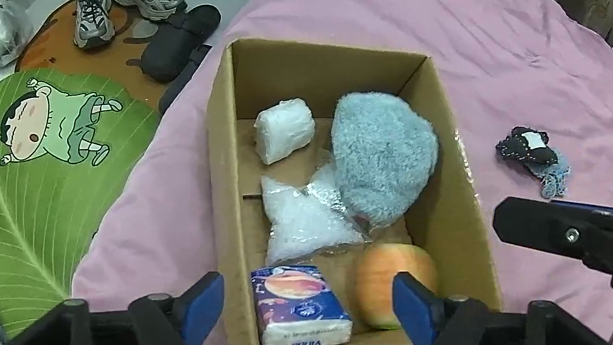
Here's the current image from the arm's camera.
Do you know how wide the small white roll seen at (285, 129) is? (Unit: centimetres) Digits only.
5
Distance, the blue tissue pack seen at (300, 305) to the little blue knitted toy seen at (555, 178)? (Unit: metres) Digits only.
0.31
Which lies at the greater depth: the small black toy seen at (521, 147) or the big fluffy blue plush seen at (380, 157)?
small black toy
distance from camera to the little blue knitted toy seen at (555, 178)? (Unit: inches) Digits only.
14
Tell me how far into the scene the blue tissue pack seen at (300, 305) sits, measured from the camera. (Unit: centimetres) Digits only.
21
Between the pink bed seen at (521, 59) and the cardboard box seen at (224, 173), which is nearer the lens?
cardboard box
